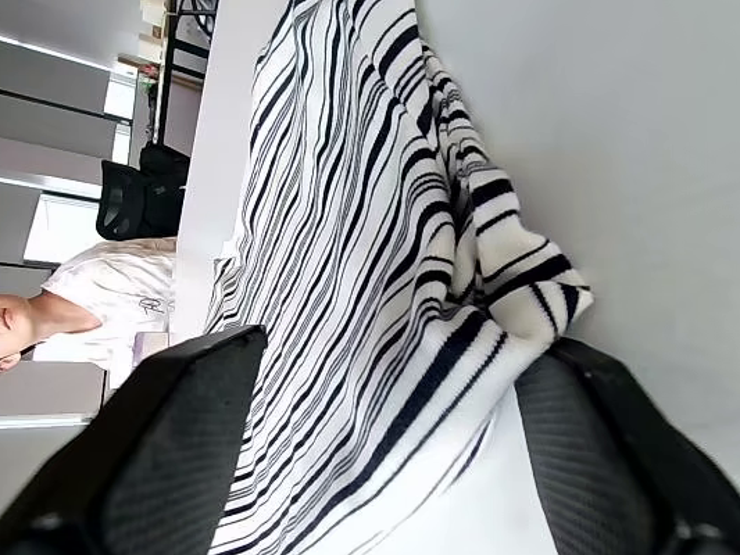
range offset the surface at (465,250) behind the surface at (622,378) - 3 cm
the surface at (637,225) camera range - 8 cm
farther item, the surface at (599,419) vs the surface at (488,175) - the surface at (488,175)
